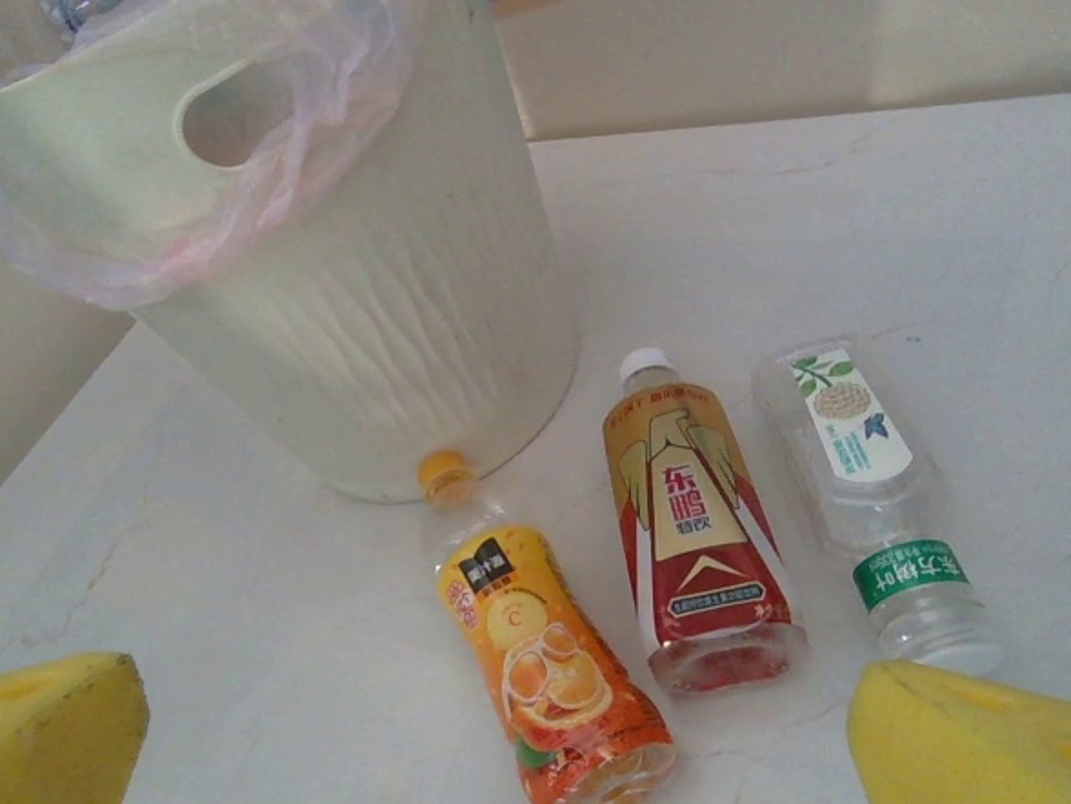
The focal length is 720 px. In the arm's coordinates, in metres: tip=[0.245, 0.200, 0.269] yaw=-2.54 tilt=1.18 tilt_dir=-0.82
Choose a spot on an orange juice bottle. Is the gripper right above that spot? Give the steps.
Orange juice bottle: at (544, 673)
Where the gripper would land: below the image
Error right in the image ≈ -0.047 m
Error up in the image ≈ 0.080 m
Image right, in the arm's axes = (cos(yaw), sin(yaw)) = (cos(-2.54), sin(-2.54)) = (-0.824, -0.566)
Image up, in the arm's axes = (-sin(yaw), cos(yaw)) = (0.566, -0.824)
Move = error right × image right + error up × image up = -0.047 × (-0.824, -0.566) + 0.080 × (0.566, -0.824) = (0.084, -0.039) m
New position = tip + move = (0.245, 0.200) + (0.084, -0.039) = (0.329, 0.161) m
Length of the move = √(0.084² + (-0.039)²) = 0.093 m
Lined up (within 0.02 m)? 0.093 ≥ 0.02, so no
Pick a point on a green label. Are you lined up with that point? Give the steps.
Green label: at (910, 572)
Where the gripper would land: below the image
Error right in the image ≈ 0.103 m
Error up in the image ≈ 0.105 m
Image right, in the arm's axes = (cos(yaw), sin(yaw)) = (cos(-2.54), sin(-2.54)) = (-0.824, -0.566)
Image up, in the arm's axes = (-sin(yaw), cos(yaw)) = (0.566, -0.824)
Move = error right × image right + error up × image up = 0.103 × (-0.824, -0.566) + 0.105 × (0.566, -0.824) = (-0.025, -0.145) m
New position = tip + move = (0.245, 0.200) + (-0.025, -0.145) = (0.220, 0.055) m
Length of the move = √((-0.025)² + (-0.145)²) = 0.147 m
Lined up (within 0.02 m)? 0.147 ≥ 0.02, so no
